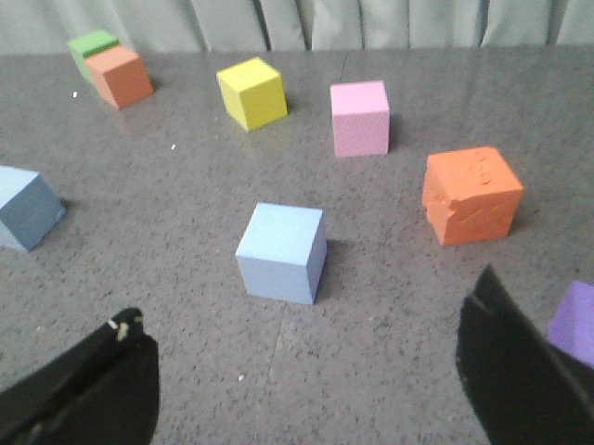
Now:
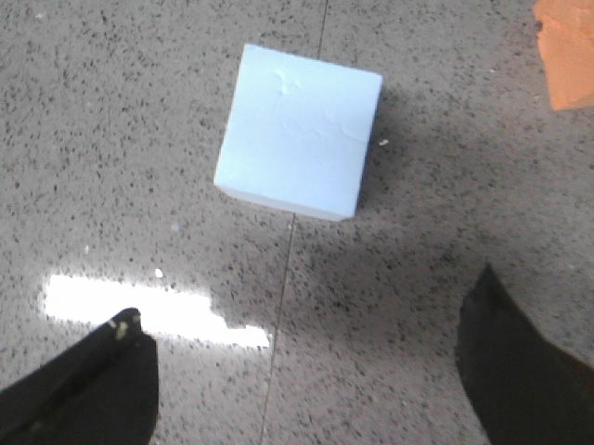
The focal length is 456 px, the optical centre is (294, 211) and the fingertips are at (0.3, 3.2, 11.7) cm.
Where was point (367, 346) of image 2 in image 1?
[330, 379]
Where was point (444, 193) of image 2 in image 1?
[379, 289]
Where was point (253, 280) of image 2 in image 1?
[257, 339]
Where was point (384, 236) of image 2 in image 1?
[342, 313]
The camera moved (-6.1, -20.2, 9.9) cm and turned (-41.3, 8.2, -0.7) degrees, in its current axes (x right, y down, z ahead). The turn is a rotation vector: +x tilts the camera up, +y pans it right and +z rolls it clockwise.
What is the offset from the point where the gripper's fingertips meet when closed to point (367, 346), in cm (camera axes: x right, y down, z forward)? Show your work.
In image 1: (330, 379)
Lens distortion: small
Without the rotation = (330, 379) rotated by (41.3, -8.2, 0.7) degrees = (262, 35)
Shift in y = 35 - 346 = -311 px
Pixels from centre = 35 - 211 = -176 px
Depth = (focal length * move down - pixels from centre * move ahead) / shift = (456 * (-20.2) - (-176) * 9.9) / (-311) = (-9211.2 - (-1742.4)) / (-311) = -7468.8 / (-311) = 24.0 cm
Right of the camera = (x - centre x) * depth / focal length = (367 - 294) * 24.0 / 456 = 3.8 cm
Down from the camera = (y - centre y) * depth / focal length = (346 - 211) * 24.0 / 456 = 7.1 cm
From the fingertips = (right, down, depth) - fingertips = (3.8, 7.1, 24.0) - (0.3, 3.2, 11.7) = (3.5, 3.9, 12.3) cm
Would the fingertips close on that exact spot? no
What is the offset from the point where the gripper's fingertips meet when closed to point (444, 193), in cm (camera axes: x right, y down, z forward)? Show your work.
In image 1: (379, 289)
Lens distortion: small
Without the rotation = (379, 289) rotated by (41.3, -8.2, 0.7) degrees = (319, -67)
Shift in y = -67 - 193 = -260 px
Pixels from centre = -67 - 211 = -278 px
Depth = (focal length * move down - pixels from centre * move ahead) / shift = (456 * (-20.2) - (-278) * 9.9) / (-260) = (-9211.2 - (-2752.2)) / (-260) = -6459 / (-260) = 24.8 cm
Right of the camera = (x - centre x) * depth / focal length = (444 - 294) * 24.8 / 456 = 8.2 cm
Down from the camera = (y - centre y) * depth / focal length = (193 - 211) * 24.8 / 456 = -1.0 cm
From the fingertips = (right, down, depth) - fingertips = (8.2, -1.0, 24.8) - (0.3, 3.2, 11.7) = (7.9, -4.2, 13.1) cm
Would the fingertips close on that exact spot? no
